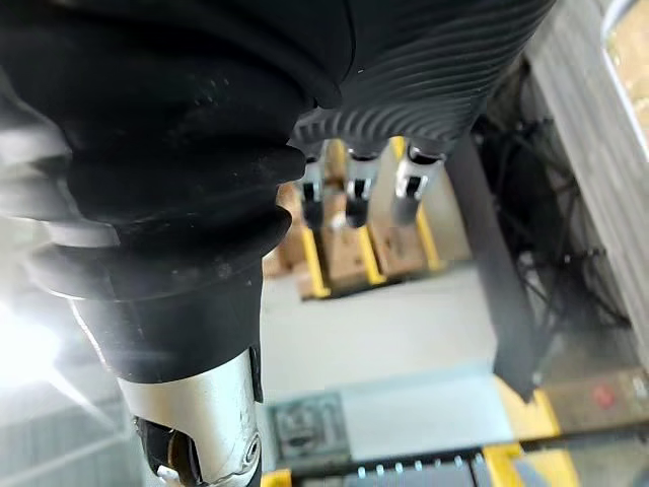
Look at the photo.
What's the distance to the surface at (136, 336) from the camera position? 6.2 centimeters.
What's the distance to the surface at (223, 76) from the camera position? 4.3 centimeters.
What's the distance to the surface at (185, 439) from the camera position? 7.2 centimeters.
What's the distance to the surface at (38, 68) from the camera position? 3.1 centimeters.
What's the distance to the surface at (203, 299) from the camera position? 6.1 centimeters.
